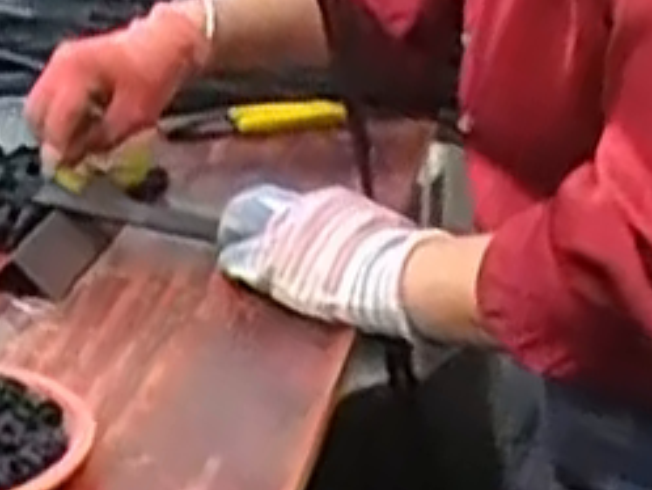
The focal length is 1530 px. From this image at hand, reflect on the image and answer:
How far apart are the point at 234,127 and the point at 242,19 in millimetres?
137

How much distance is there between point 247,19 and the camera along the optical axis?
107.3 cm

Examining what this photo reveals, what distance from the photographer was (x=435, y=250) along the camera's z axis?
0.807m

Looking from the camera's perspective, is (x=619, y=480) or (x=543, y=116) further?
(x=619, y=480)

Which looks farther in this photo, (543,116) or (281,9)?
(281,9)

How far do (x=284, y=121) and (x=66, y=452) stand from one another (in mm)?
525

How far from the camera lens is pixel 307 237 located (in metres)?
0.850

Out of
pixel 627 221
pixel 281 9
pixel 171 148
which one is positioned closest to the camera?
pixel 627 221

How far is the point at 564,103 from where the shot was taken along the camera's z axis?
762 mm

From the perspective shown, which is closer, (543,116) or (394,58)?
(543,116)

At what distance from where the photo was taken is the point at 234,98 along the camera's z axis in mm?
1177

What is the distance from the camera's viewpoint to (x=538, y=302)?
0.719 metres

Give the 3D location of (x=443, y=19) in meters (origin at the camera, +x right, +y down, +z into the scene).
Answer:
(0.079, -0.152, 1.052)

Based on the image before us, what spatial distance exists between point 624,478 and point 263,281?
0.762 feet

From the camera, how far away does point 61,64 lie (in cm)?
97.1

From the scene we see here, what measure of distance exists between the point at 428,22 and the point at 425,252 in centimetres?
29.2

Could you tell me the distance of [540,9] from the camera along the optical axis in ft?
2.463

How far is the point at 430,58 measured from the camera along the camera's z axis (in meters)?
1.076

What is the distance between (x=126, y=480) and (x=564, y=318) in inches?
8.40

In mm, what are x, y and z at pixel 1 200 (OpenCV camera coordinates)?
(-212, -29, 994)

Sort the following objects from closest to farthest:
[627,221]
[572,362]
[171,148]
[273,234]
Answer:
1. [627,221]
2. [572,362]
3. [273,234]
4. [171,148]

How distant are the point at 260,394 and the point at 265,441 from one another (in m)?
0.059

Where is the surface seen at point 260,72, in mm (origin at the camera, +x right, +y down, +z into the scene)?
(-48, -127, 1135)
